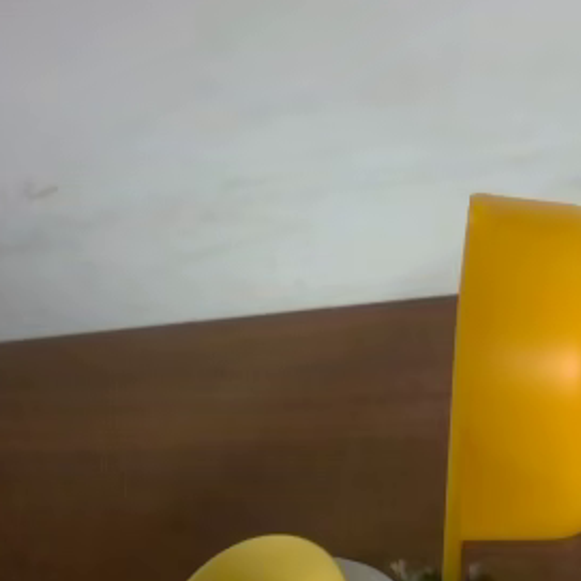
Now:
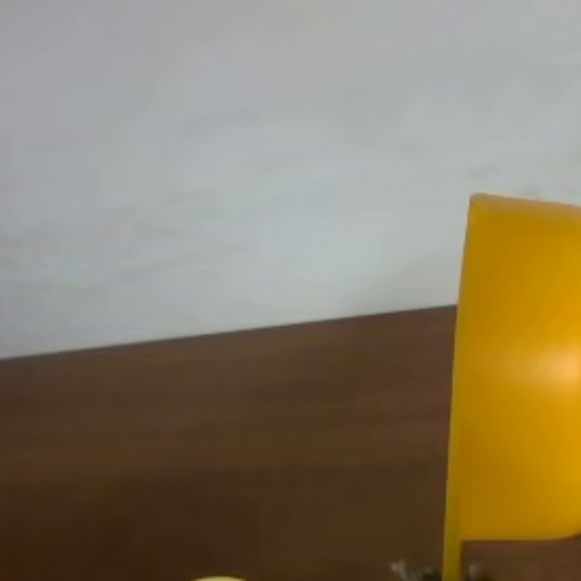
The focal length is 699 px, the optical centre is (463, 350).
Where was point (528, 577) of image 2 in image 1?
[568, 548]
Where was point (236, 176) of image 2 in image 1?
[295, 163]
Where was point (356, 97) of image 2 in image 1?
[412, 88]
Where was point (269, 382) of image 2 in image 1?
[319, 361]
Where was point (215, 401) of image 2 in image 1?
[268, 378]
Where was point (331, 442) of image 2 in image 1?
[379, 418]
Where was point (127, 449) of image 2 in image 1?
[185, 421]
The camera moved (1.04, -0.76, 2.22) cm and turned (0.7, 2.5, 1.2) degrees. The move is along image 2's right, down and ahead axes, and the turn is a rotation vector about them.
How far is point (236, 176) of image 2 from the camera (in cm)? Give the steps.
Same point in image 1: (295, 163)
Lens distortion: small
With the camera's turn undone = (295, 163) rotated by (-0.7, -2.5, -1.2) degrees = (259, 174)
Disparity in x = 259 - 236 = 23 px
Pixels from centre = 259 - 463 = -204 px
Depth = (focal length · move right - pixels from centre · move ahead) / disparity = (699 · 1.04 - (-204) · 2.22) / 23 = (726.96 - (-452.88)) / 23 = 1179.84 / 23 = 51.3 cm
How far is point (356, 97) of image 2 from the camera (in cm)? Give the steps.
Same point in image 1: (412, 88)
Lens distortion: small
With the camera's turn undone = (412, 88) rotated by (-0.7, -2.5, -1.2) degrees = (376, 98)
Disparity in x = 376 - 356 = 20 px
Pixels from centre = 376 - 463 = -87 px
Depth = (focal length · move right - pixels from centre · move ahead) / disparity = (699 · 1.04 - (-87) · 2.22) / 20 = (726.96 - (-193.14)) / 20 = 920.1 / 20 = 46.0 cm
